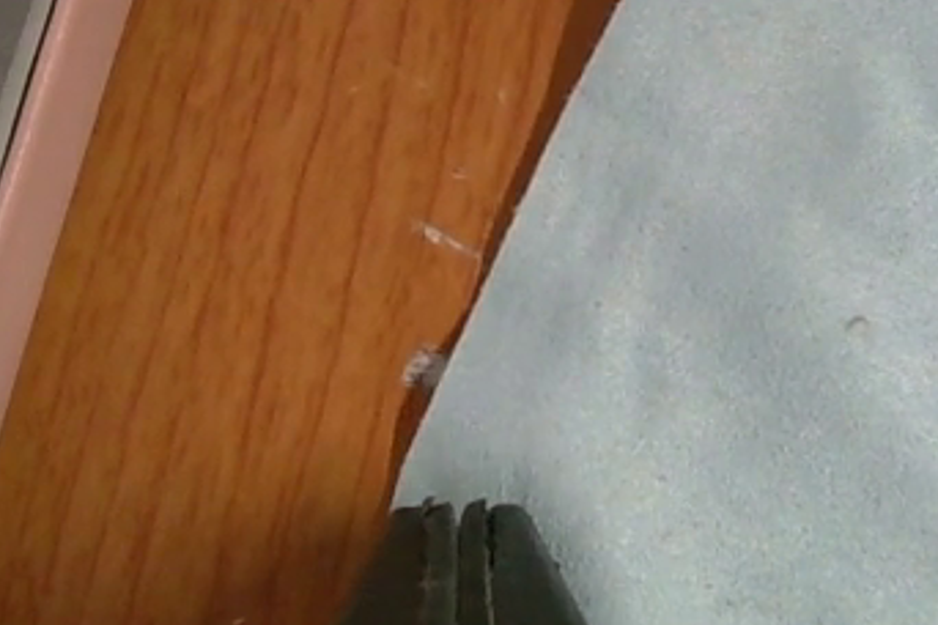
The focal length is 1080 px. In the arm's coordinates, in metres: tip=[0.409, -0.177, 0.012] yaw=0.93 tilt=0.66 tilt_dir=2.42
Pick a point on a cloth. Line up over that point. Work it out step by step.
Cloth: at (892, 357)
Where the gripper would land: (456, 574)
Gap right in the picture ≈ 0.043 m
Gap up in the picture ≈ 0.019 m
Picture right, in the arm's axes = (cos(yaw), sin(yaw)) = (cos(0.93), sin(0.93)) = (0.598, 0.802)
Picture up, in the arm's axes = (-sin(yaw), cos(yaw)) = (-0.802, 0.598)
Move = gap right × picture right + gap up × picture up = 0.043 × (0.598, 0.802) + 0.019 × (-0.802, 0.598) = (0.010, 0.046) m
New position = tip + move = (0.409, -0.177) + (0.010, 0.046) = (0.419, -0.131) m
Length of the move = √(0.010² + 0.046²) = 0.047 m
Lined up before moving (within 0.02 m)? 0.047 ≥ 0.02, so no
